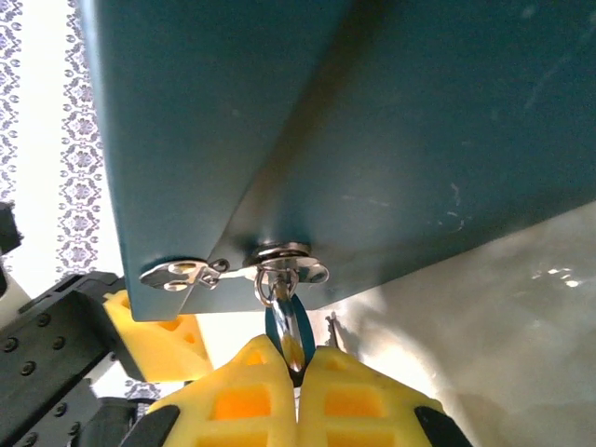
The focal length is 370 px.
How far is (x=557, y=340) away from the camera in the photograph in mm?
66

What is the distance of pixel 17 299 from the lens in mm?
178

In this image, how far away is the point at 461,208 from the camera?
69 mm

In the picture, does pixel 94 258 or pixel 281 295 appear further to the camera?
pixel 94 258

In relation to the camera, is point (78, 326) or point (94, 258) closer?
point (78, 326)

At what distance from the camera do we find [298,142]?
0.170ft

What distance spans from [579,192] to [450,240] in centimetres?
2.6

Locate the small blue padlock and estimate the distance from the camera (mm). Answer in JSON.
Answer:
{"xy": [291, 326], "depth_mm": 85}

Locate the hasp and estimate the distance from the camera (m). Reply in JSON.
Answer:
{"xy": [280, 265], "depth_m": 0.086}

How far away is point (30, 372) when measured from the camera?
17.0 cm

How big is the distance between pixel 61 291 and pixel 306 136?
19.2cm

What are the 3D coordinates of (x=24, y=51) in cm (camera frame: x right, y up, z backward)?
(-46.8, 30.1, -62.1)

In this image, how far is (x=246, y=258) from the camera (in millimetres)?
88

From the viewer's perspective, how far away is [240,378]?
7.4 centimetres

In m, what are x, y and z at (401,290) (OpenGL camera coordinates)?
(0.031, -0.019, -0.108)

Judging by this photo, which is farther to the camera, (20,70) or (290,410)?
(20,70)

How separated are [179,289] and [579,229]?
3.48 inches

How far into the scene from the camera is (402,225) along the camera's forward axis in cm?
7.7
